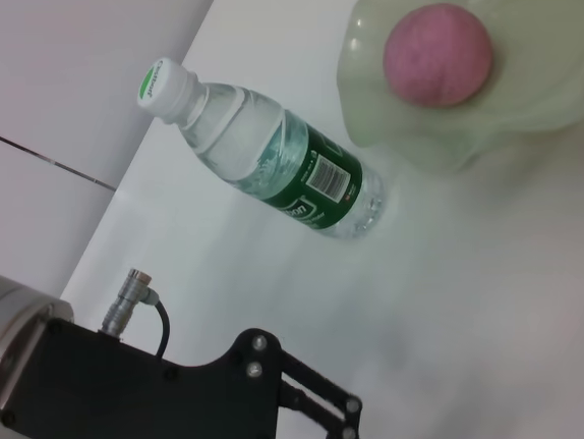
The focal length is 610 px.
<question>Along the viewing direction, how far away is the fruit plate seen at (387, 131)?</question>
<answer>roughly 15.3 in</answer>
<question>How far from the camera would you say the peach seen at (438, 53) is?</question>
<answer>roughly 14.8 in</answer>
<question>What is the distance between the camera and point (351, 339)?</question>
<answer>roughly 15.9 in</answer>
